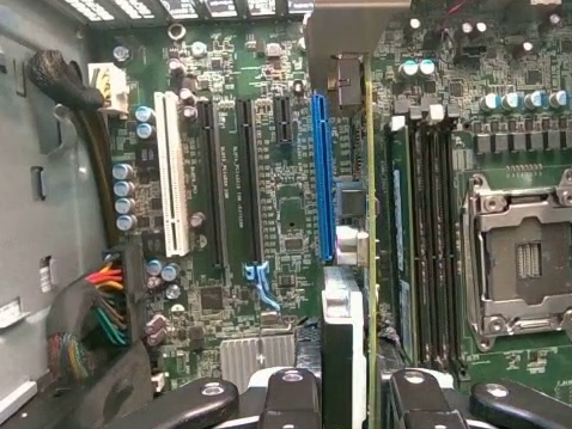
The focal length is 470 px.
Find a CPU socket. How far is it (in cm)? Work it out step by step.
Location: (527, 236)
Edge pixels: (524, 189), (531, 332)
Size in pixels = sqrt((531 - 524)^2 + (332 - 189)^2) = 143 px
Actual size: about 8.3 cm
Distance = focal length * actual size / size in pixels = 470 * 8.3 / 143 = 27.3 cm
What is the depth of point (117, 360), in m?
0.208
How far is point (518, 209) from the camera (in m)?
0.267
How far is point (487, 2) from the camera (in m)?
0.252
